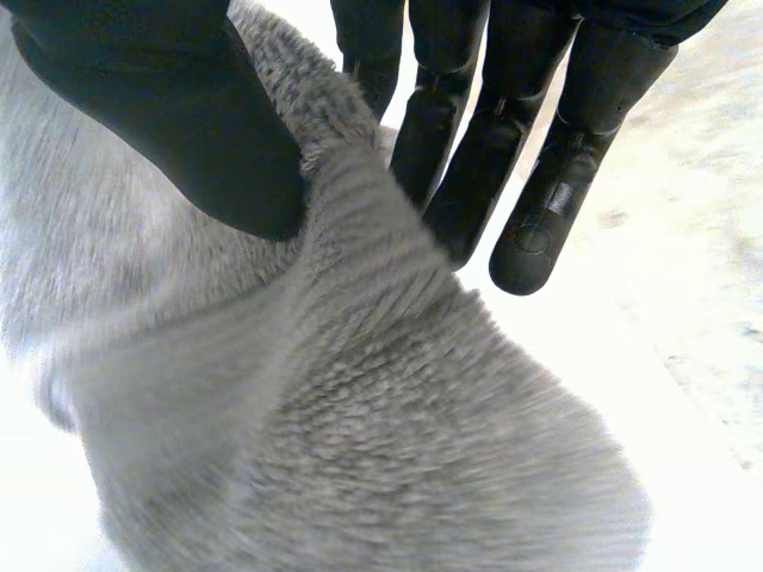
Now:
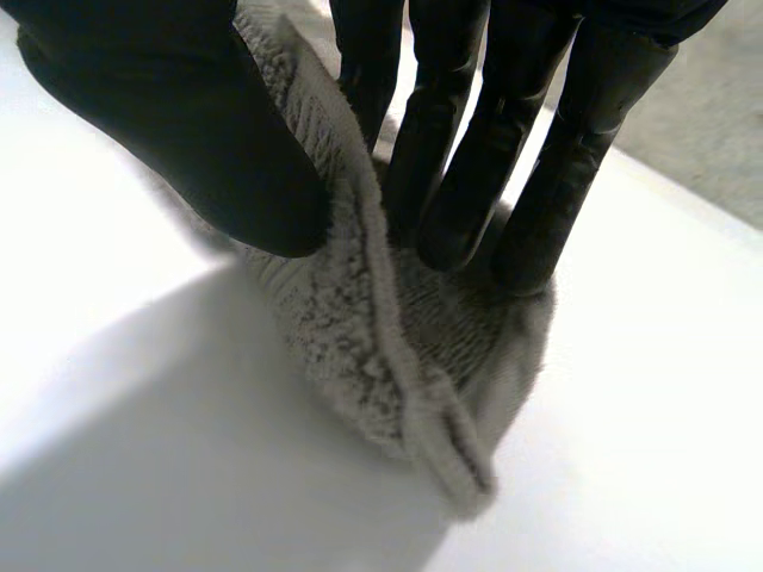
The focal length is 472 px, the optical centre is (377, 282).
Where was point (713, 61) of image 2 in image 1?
[705, 264]
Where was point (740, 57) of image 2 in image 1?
[729, 270]
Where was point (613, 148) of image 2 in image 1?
[594, 306]
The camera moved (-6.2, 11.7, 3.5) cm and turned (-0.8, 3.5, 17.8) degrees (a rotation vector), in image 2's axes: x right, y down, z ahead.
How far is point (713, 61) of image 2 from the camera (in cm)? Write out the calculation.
Match in image 1: (705, 264)
Lens distortion: small
Without the rotation = (705, 264) rotated by (0.8, -3.5, -17.8) degrees = (644, 167)
Shift in y = 167 − 61 = 106 px
Pixels from centre = 167 − 282 = -115 px
Depth = (focal length × move down − pixels from centre × move ahead) ÷ shift = (472 × 11.7 − (-115) × 3.5) ÷ 106 = (5522.4 − (-402.5)) ÷ 106 = 5924.9 ÷ 106 = 55.9 cm
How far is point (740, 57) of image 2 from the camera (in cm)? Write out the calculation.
Match in image 1: (729, 270)
Lens distortion: small
Without the rotation = (729, 270) rotated by (0.8, -3.5, -17.8) degrees = (667, 166)
Shift in y = 166 − 57 = 109 px
Pixels from centre = 166 − 282 = -116 px
Depth = (focal length × move down − pixels from centre × move ahead) ÷ shift = (472 × 11.7 − (-116) × 3.5) ÷ 109 = (5522.4 − (-406)) ÷ 109 = 5928.4 ÷ 109 = 54.4 cm
